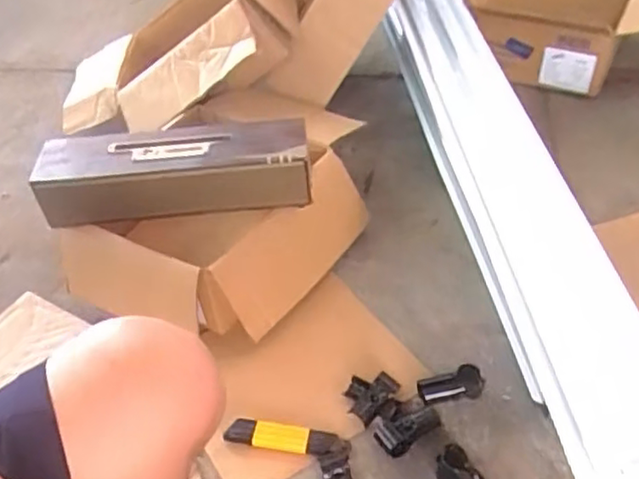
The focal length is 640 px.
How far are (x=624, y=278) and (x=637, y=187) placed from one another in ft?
1.050

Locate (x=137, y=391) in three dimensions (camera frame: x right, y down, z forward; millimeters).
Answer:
(-109, 91, 386)

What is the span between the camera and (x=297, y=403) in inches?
33.09

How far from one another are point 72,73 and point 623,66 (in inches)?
50.53

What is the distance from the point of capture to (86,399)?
384 mm

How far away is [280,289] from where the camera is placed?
0.940 meters

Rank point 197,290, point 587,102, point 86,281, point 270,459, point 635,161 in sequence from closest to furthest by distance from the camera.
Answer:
point 270,459, point 197,290, point 86,281, point 635,161, point 587,102

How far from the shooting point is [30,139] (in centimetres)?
143.1

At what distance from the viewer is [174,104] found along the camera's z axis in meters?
1.173

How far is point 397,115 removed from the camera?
4.373 ft

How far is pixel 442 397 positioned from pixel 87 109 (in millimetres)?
966

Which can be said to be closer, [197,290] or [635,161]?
[197,290]

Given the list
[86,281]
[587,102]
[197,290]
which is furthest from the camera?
[587,102]

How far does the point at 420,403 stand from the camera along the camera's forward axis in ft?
2.678

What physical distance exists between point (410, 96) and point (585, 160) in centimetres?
36.8

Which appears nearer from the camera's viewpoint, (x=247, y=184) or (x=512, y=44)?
(x=247, y=184)

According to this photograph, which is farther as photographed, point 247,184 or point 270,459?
point 247,184

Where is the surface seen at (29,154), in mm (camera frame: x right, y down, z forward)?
(-636, -187, 1409)

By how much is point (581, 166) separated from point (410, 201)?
0.363 m

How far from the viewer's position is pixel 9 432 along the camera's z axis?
381 millimetres

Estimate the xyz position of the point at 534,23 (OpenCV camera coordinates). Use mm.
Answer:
(462, -463, 1378)

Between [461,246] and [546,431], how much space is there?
351 mm

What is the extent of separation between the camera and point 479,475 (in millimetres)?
737
